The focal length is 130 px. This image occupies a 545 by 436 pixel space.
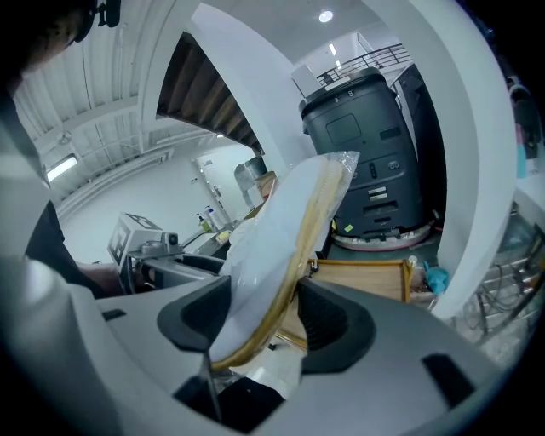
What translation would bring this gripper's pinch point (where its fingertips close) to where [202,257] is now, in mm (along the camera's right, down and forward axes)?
(-93, 10, 79)

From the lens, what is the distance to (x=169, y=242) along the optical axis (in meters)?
0.175

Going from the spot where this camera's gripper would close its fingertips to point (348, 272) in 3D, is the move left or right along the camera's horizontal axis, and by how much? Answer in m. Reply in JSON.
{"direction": "right", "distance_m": 0.276}

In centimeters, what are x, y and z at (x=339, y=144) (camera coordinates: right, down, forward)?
(38.7, -38.7, 57.4)

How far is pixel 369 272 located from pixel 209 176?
361.1 cm

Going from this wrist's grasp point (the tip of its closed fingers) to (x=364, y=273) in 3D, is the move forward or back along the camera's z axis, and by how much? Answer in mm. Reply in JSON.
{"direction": "forward", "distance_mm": 217}

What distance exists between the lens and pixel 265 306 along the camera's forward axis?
8.4cm

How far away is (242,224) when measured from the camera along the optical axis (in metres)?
0.497

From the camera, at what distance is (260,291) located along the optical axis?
8.6cm

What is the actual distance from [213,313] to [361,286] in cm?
41.2

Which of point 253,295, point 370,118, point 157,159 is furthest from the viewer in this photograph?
point 157,159

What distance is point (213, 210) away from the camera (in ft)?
3.017

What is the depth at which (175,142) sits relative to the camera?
211.9cm

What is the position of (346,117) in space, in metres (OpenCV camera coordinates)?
(0.398, -0.495, 0.484)

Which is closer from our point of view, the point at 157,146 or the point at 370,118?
the point at 370,118

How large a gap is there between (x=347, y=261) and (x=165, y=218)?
125.57 inches

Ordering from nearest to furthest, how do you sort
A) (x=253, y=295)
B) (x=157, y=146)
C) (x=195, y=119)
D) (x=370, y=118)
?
(x=253, y=295) → (x=370, y=118) → (x=195, y=119) → (x=157, y=146)

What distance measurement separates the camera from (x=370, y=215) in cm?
65.3

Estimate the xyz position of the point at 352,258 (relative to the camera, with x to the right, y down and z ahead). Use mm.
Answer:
(589, 281, 766)

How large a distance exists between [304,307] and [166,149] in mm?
3317

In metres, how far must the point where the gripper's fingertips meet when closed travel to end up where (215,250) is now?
0.547

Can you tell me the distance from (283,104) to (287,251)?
1173mm

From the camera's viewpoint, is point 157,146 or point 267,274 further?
point 157,146

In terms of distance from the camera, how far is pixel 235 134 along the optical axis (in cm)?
223.4

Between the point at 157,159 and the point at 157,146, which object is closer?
the point at 157,146

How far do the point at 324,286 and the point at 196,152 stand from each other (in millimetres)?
3881

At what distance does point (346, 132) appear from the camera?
1.715ft
